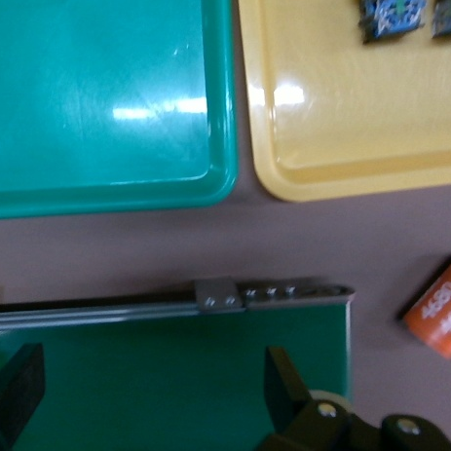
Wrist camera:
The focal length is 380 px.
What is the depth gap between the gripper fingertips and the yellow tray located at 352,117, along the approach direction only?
162 mm.
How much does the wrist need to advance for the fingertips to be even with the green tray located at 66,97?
168 mm.
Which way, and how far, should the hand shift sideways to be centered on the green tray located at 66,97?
Left by 84 mm.
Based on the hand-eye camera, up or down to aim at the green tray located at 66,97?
Up.
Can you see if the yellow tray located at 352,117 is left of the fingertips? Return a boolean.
False
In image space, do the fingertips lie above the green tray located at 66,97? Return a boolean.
False.
